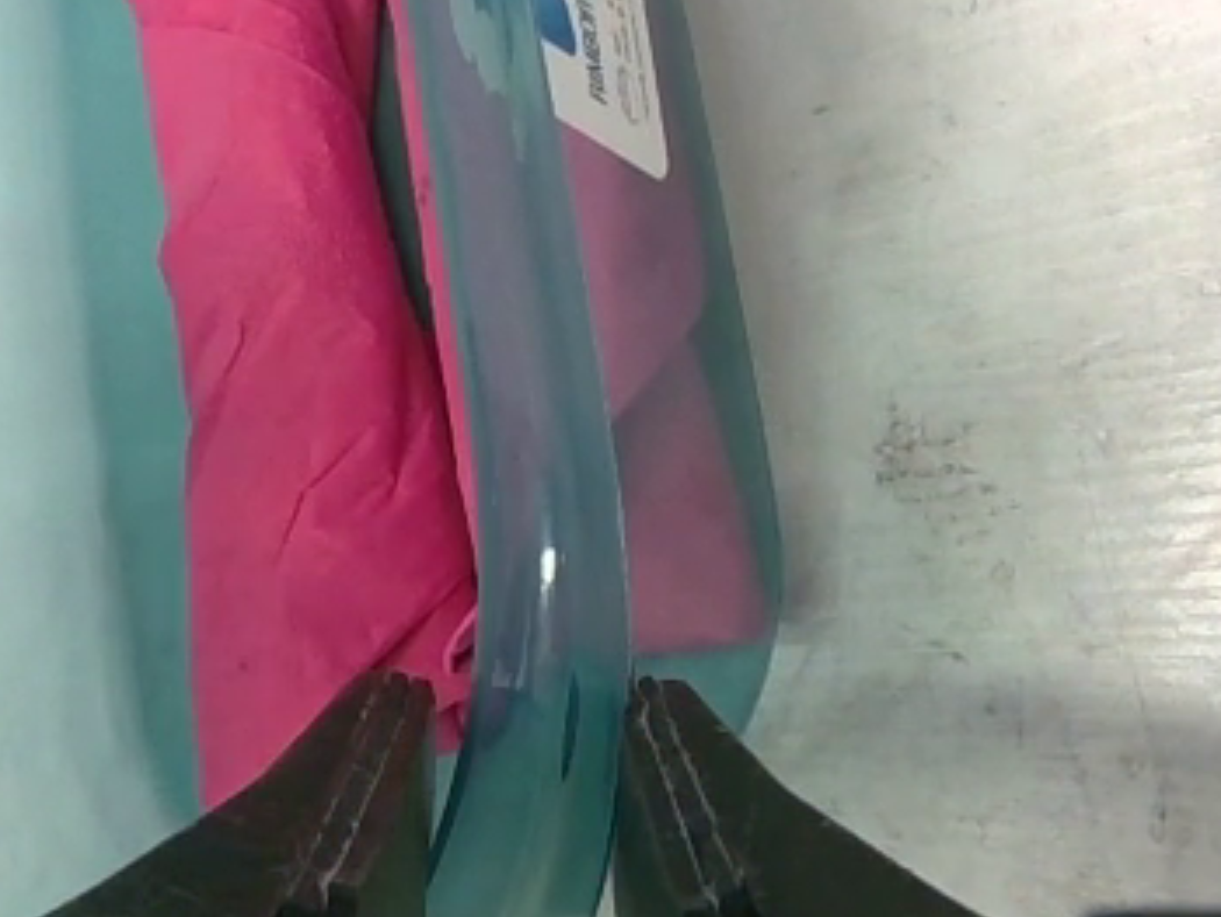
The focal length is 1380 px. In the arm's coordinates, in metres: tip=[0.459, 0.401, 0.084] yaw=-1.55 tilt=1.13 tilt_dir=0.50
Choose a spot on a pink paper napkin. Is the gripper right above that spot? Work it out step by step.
Pink paper napkin: at (329, 538)
Where the gripper would land: (860, 667)
Error right in the picture ≈ -0.080 m
Error up in the picture ≈ 0.020 m
Picture right, in the arm's axes = (cos(yaw), sin(yaw)) = (cos(-1.55), sin(-1.55)) = (0.021, -1.000)
Picture up, in the arm's axes = (-sin(yaw), cos(yaw)) = (1.000, 0.021)
Move = error right × picture right + error up × picture up = -0.080 × (0.021, -1.000) + 0.020 × (1.000, 0.021) = (0.018, 0.080) m
New position = tip + move = (0.459, 0.401) + (0.018, 0.080) = (0.477, 0.481) m
Distance to move = √(0.018² + 0.080²) = 0.082 m
Lined up (within 0.02 m)? 0.082 ≥ 0.02, so no
